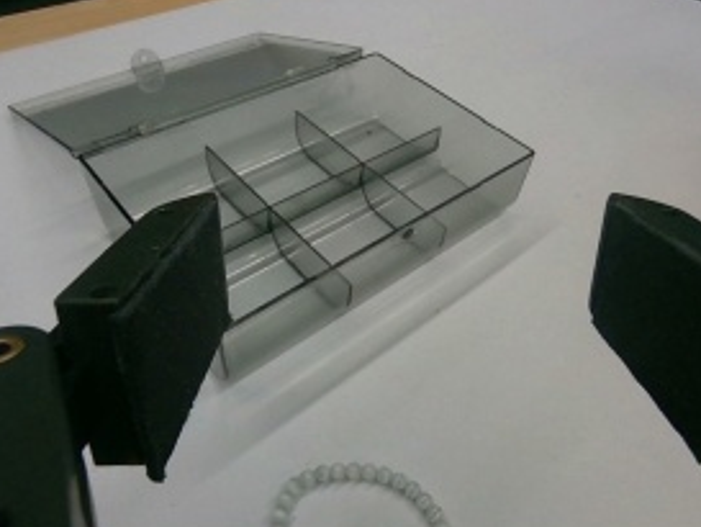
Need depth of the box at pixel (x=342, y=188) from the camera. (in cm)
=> 30 cm.
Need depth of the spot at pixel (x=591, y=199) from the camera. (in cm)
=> 33 cm.
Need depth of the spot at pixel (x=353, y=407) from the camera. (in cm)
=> 23 cm.
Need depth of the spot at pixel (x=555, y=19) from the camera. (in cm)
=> 50 cm.
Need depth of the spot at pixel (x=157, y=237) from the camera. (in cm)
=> 9 cm.
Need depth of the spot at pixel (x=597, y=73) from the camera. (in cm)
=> 44 cm.
